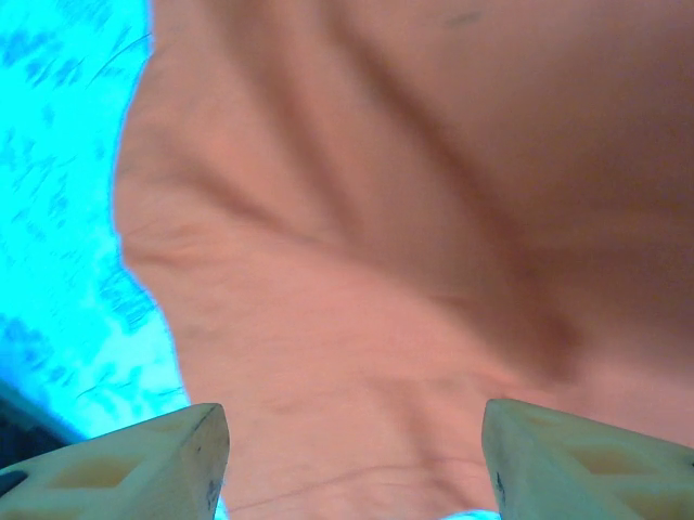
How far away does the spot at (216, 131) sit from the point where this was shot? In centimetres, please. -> Roughly 20.6 cm.
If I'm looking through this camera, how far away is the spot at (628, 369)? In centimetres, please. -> Roughly 13.3 cm.
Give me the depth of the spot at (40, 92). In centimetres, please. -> Roughly 27.4 cm.
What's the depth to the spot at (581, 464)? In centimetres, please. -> Roughly 6.8 cm.
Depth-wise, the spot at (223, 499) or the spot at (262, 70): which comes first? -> The spot at (262, 70).
